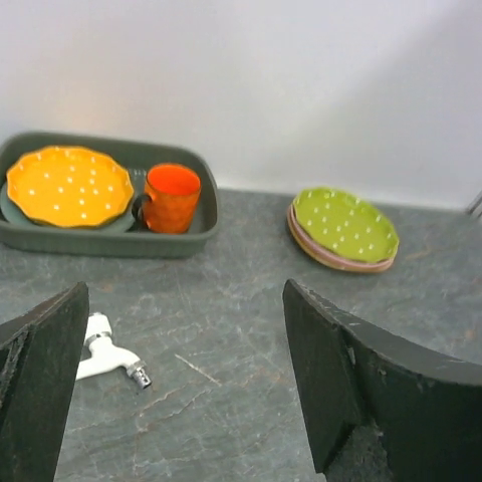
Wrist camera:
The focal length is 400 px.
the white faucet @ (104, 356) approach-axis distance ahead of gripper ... 10.4 centimeters.
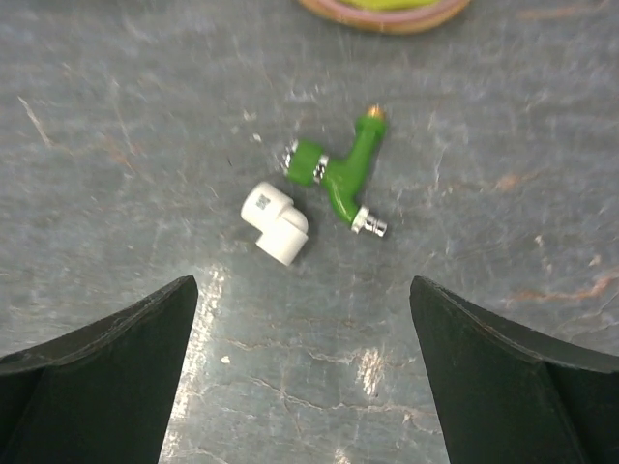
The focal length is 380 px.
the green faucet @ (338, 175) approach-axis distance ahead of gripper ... 16.2 centimeters.
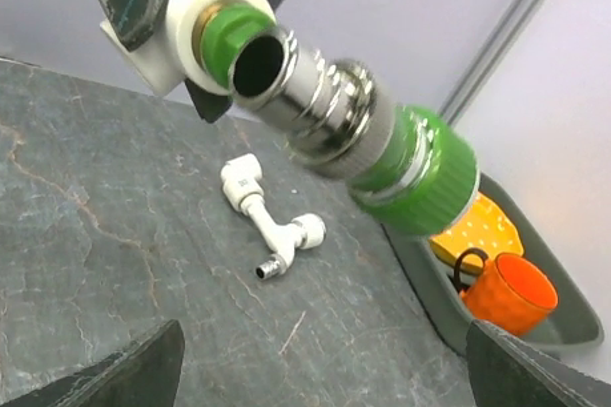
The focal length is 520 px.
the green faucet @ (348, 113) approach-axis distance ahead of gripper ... 0.6 centimeters.
